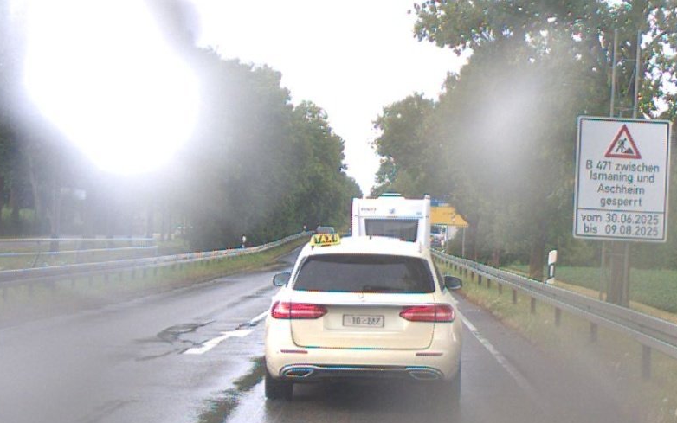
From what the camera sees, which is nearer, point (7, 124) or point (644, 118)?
point (644, 118)

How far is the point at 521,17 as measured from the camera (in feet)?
115

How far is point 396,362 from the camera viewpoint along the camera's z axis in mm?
12059

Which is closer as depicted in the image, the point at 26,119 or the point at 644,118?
the point at 644,118

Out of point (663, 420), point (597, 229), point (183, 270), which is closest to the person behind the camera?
point (663, 420)

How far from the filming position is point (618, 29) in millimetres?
32444

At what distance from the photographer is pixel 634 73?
3575cm

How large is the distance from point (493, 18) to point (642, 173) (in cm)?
883

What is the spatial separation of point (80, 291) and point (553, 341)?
16.7m

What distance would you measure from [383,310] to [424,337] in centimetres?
42

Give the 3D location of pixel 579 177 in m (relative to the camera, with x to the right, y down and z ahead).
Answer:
(5.17, -0.69, 29.71)

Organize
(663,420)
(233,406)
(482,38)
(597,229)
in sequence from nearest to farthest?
(663,420), (233,406), (597,229), (482,38)

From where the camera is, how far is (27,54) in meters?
62.9

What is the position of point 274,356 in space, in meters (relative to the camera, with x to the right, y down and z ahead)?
(-0.56, 1.21, 12.23)

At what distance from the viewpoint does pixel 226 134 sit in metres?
78.5

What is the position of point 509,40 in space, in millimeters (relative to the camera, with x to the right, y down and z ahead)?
(4221, -4029, 34323)

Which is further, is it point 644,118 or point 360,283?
point 644,118

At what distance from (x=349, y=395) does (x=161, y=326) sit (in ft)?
38.6

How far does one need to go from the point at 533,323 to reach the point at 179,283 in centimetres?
2154

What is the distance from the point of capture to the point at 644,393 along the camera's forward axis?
42.2 feet

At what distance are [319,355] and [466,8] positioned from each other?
24.0 meters

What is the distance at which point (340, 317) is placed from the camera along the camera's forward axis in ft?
40.0

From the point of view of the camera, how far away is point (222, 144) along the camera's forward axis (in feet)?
249
